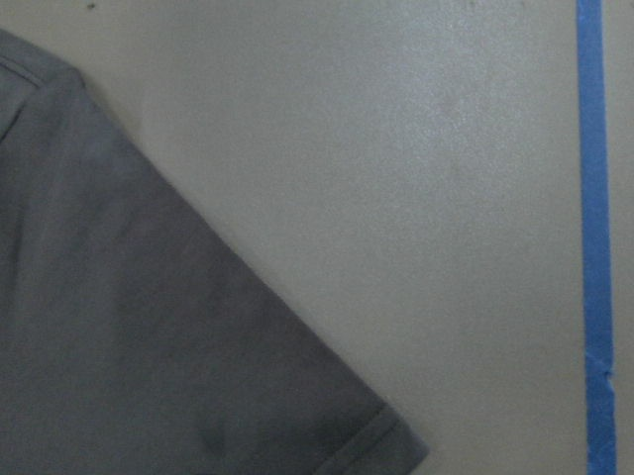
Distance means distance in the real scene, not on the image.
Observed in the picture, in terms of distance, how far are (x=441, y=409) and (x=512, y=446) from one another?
0.090 ft

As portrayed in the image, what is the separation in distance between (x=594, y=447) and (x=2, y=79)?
283 mm

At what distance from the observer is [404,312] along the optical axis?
174 mm

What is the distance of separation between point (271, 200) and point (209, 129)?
1.64 inches

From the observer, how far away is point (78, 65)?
20.4cm

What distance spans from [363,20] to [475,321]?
0.133 metres

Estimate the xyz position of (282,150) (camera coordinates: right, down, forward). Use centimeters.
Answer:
(-1.5, -3.5, 19.0)

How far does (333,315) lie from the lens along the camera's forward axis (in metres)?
0.176

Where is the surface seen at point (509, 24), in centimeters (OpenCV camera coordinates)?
(8.0, -8.9, 19.1)

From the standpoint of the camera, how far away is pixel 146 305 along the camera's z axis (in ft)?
0.598

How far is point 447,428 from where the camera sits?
0.166 metres

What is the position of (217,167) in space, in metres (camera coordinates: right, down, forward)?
(-0.042, -0.028, 0.190)

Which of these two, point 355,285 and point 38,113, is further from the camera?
point 38,113

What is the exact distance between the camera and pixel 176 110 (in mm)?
196

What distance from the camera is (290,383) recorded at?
6.81 inches

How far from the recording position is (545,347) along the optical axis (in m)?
0.168

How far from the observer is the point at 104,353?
180mm

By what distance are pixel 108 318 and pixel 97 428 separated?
0.138ft

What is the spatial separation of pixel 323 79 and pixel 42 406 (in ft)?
0.568

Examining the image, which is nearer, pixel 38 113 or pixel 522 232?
pixel 522 232
